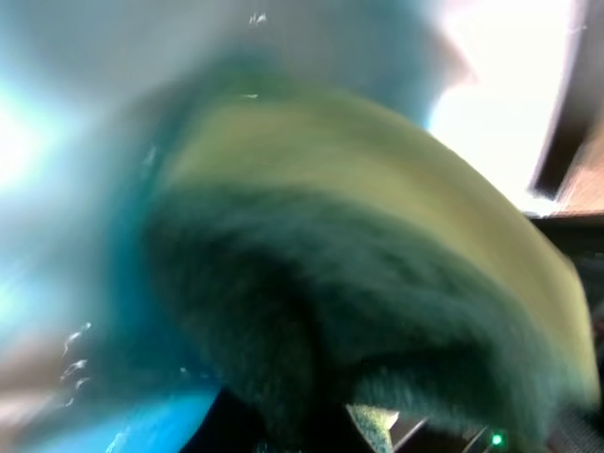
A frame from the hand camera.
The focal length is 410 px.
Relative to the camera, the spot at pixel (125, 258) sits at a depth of seven centimetres.
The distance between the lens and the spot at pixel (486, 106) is thirteen centimetres.
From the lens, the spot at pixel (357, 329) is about nine centimetres away.
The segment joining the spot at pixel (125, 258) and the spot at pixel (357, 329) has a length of five centimetres.
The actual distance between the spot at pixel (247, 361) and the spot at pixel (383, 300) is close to three centimetres.
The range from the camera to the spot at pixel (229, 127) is eight centimetres.
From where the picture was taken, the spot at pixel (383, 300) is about nine centimetres away.
